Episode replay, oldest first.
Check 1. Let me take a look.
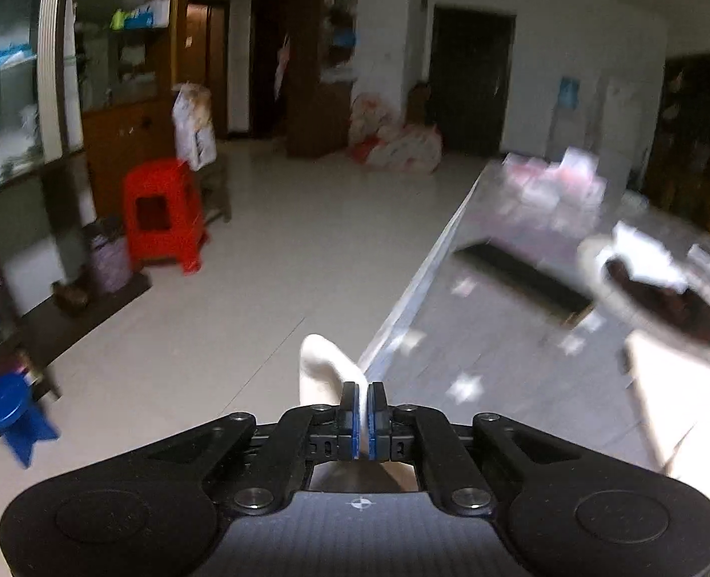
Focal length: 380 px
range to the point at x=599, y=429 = 0.2 meters
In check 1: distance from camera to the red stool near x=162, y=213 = 1.6 meters
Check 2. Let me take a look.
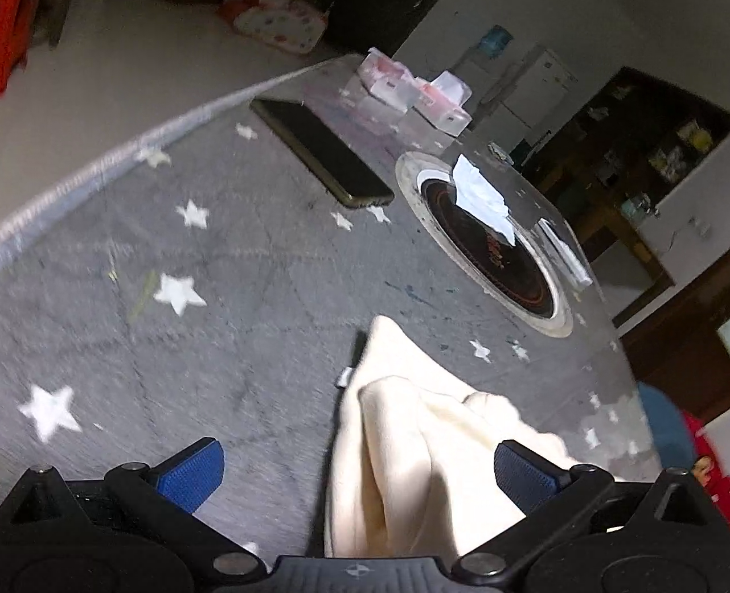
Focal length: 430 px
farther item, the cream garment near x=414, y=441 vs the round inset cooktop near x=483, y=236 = the round inset cooktop
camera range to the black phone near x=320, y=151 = 0.4 meters
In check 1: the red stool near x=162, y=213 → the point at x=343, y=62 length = 3.1 meters
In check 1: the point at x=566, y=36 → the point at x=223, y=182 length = 4.4 meters
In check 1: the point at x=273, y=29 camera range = 3.7 meters
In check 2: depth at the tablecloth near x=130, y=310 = 0.2 meters
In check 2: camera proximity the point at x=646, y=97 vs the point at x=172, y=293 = the point at x=172, y=293
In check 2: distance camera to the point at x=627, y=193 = 3.0 meters
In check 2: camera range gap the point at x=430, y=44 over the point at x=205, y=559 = 4.1 meters
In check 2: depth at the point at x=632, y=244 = 2.1 meters
